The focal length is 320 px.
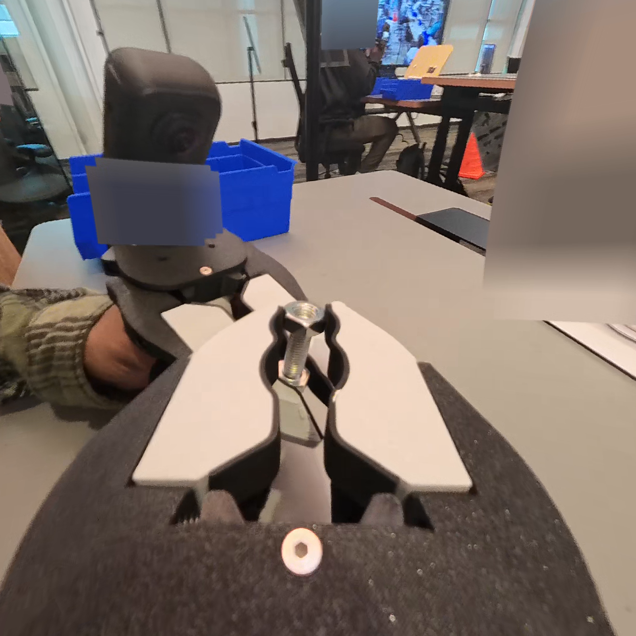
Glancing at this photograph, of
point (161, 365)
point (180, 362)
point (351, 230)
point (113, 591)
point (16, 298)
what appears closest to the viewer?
point (113, 591)

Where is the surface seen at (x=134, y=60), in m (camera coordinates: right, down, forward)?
(-0.069, -0.097, 0.121)

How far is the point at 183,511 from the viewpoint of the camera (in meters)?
0.057

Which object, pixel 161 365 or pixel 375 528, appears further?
pixel 161 365

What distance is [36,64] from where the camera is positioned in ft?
10.662

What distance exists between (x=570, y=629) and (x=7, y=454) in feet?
1.015

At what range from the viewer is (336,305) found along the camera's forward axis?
124 millimetres

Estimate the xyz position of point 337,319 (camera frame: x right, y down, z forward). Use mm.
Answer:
(7, 1, 115)

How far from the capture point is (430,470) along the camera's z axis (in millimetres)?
65

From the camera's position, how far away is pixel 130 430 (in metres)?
0.069

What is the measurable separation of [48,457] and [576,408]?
39.4cm

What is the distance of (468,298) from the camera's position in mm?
378

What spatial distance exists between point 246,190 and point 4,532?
0.403 metres

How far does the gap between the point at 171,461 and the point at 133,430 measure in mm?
13

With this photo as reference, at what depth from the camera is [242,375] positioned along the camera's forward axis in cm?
8.7

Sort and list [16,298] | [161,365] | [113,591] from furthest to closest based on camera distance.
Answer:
[16,298] > [161,365] > [113,591]

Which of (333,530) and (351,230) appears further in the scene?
(351,230)

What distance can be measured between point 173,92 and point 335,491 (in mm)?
224

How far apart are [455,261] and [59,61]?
15.793 ft

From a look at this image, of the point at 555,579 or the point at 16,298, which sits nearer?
the point at 555,579

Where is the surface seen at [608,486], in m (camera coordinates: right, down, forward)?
(0.185, 0.109, 0.210)

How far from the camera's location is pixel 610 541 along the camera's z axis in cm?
18.5

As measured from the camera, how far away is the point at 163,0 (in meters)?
3.702
